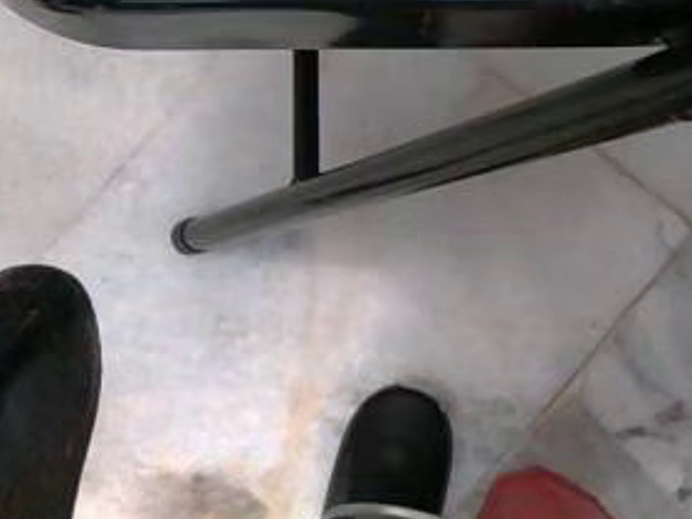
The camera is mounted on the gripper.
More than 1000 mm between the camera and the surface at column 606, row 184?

No.

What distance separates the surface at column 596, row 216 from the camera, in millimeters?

644 mm from the camera.

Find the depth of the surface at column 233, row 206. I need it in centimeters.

Somewhere near 59.9 cm.

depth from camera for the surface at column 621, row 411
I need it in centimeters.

Around 63.8 cm.

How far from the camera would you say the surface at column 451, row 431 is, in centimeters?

The depth is 64.3 cm.

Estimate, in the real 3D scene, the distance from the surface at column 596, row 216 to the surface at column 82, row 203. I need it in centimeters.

Somewhere around 33.2 cm.

